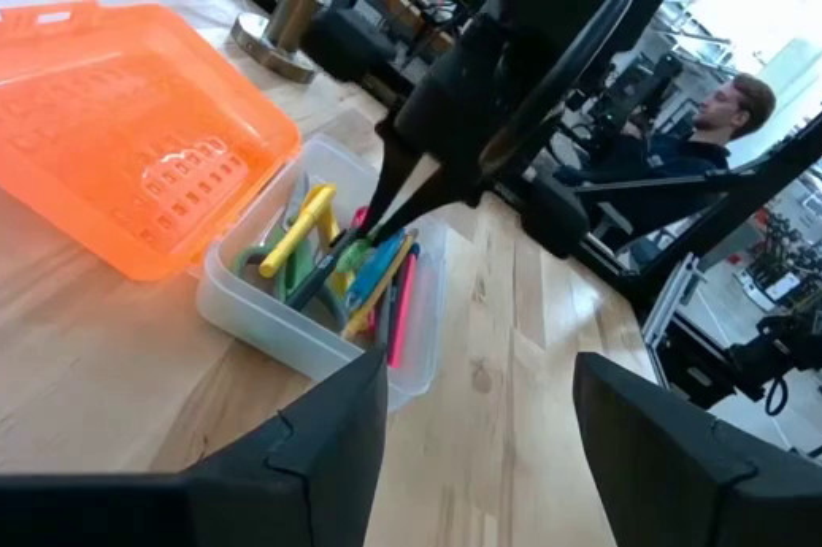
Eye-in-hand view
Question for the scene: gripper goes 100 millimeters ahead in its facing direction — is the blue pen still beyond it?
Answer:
yep
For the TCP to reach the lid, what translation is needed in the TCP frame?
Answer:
210 millimeters left, 53 millimeters up, 216 millimeters forward
